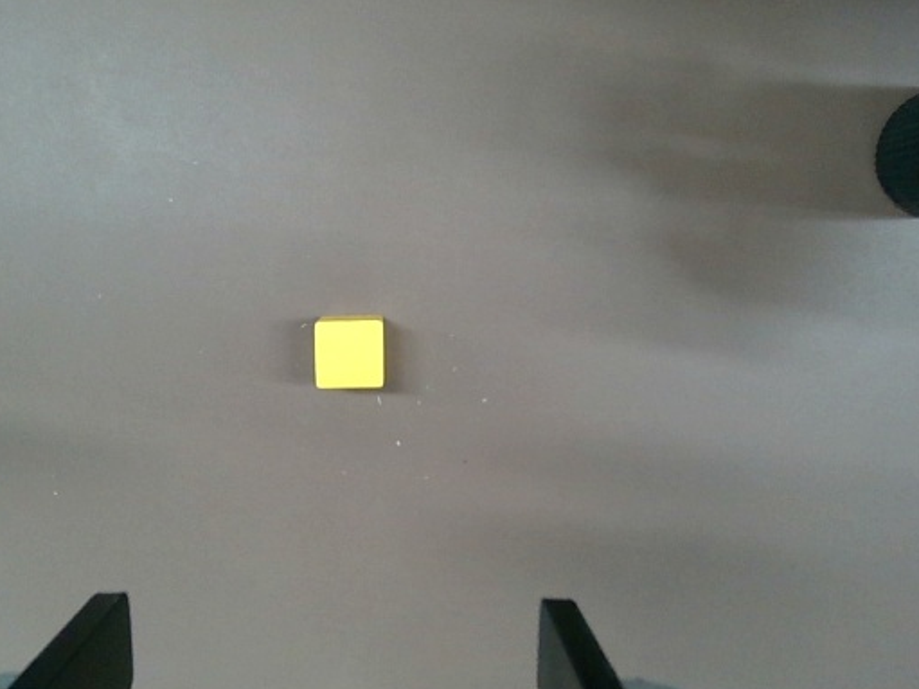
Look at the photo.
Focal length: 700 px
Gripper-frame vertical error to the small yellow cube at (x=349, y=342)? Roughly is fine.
Shift 3cm up.
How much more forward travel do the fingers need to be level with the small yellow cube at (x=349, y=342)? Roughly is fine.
The small yellow cube at (x=349, y=342) is 35cm ahead.
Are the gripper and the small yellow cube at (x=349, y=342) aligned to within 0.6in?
No.
